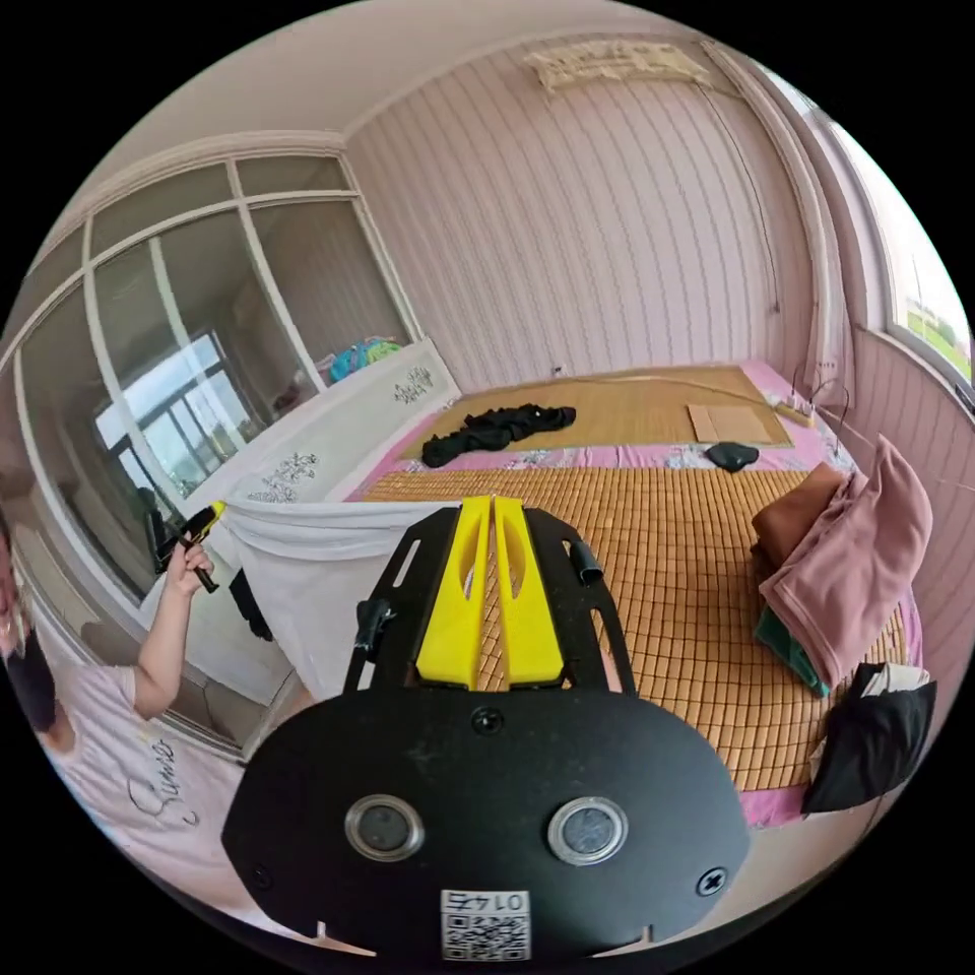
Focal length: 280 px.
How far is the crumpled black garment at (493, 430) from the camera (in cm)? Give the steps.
Real size: about 74.8 cm
Edge pixels: (422, 451), (572, 408)
Size in pixels = sqrt((572 - 422)^2 + (451 - 408)^2) = 156 px
Depth = focal length * real size / size in pixels = 280 * 74.8 / 156 = 134.3 cm
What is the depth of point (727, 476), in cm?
66.6
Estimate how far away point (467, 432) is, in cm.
131.3
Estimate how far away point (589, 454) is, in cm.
97.9
